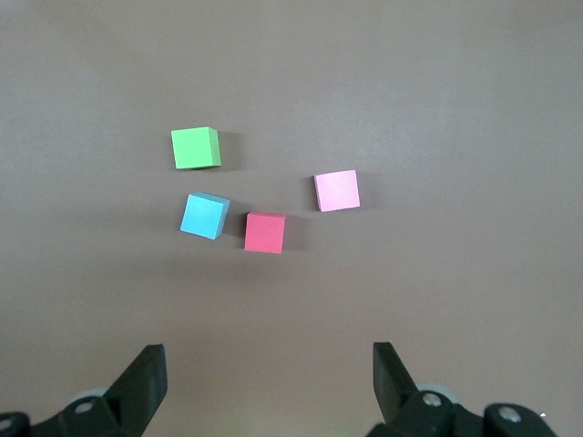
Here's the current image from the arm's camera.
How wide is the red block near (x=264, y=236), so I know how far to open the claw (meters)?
0.060 meters
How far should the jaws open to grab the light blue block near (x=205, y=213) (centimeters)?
6.4 centimeters
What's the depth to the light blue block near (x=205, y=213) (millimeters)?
568 millimeters
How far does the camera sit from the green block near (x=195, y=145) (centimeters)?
55.0 centimeters
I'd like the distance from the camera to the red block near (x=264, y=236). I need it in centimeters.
57.1 centimeters
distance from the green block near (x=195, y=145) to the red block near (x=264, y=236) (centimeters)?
18.0 centimeters
